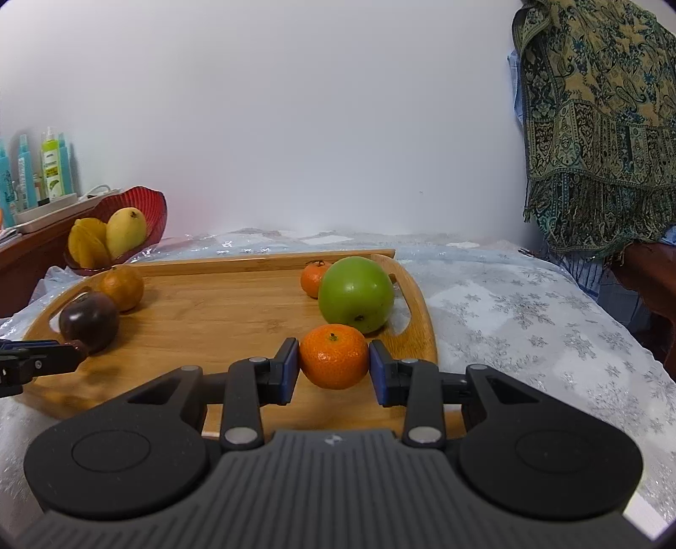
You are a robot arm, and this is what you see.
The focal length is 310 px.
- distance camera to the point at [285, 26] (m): 0.479
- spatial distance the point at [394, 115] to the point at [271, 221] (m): 0.330
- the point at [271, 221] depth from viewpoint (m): 0.648
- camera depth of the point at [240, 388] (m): 0.077
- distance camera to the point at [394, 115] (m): 0.540
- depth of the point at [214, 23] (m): 0.476
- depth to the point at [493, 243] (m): 0.531
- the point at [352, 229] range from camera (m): 0.639
